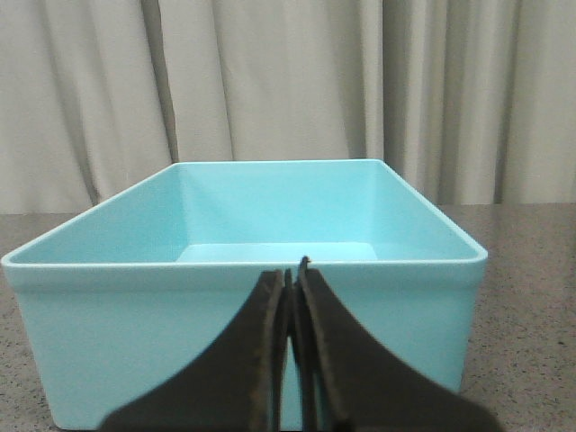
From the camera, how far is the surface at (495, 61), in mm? Approximately 659 mm.
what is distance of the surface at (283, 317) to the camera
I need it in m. Approximately 0.107 m.
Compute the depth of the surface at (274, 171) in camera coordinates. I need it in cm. Approximately 50.8 cm.
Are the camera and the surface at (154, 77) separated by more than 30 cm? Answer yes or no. Yes.
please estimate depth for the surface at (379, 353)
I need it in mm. Approximately 75 mm.
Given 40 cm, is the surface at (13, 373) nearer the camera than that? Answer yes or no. Yes.
